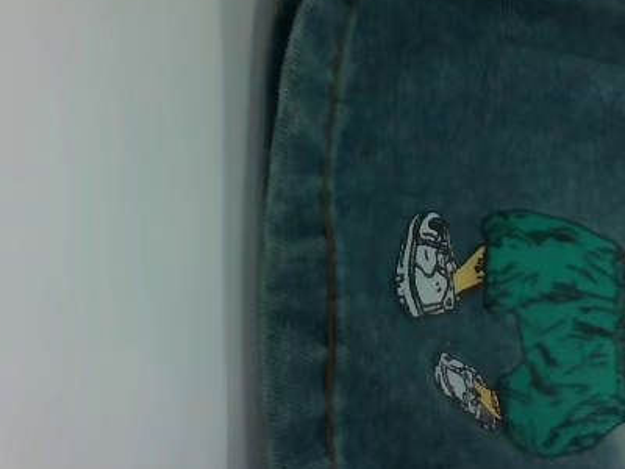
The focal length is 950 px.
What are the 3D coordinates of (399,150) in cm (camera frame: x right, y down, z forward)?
(1.9, -1.9, 21.7)

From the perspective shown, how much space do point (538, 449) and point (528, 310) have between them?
0.034m

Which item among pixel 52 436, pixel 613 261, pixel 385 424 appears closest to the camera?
pixel 52 436

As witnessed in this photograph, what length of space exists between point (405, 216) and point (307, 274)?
0.110ft

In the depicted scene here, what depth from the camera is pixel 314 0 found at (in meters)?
0.193

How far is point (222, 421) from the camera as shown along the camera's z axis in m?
0.186

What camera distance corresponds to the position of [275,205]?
0.641 ft

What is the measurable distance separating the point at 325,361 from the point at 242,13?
74mm

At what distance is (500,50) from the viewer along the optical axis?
0.233 metres

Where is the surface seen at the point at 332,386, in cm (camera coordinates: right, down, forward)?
(0.4, 3.2, 19.9)

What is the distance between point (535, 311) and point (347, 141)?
0.236 feet

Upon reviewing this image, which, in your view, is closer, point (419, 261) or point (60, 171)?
point (60, 171)

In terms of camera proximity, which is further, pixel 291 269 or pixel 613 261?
pixel 613 261

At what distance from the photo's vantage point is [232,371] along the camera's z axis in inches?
7.40

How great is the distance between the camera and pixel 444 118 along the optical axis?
22.5cm

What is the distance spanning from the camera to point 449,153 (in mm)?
228

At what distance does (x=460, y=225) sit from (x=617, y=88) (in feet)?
0.189

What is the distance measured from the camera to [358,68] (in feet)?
0.675

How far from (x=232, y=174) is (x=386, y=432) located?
6.6cm

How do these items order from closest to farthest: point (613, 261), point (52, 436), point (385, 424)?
point (52, 436)
point (385, 424)
point (613, 261)

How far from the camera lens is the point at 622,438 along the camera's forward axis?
0.859 feet

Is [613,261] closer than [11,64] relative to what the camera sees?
No

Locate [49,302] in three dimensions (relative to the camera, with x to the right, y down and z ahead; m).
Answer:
(-0.046, 0.012, 0.165)
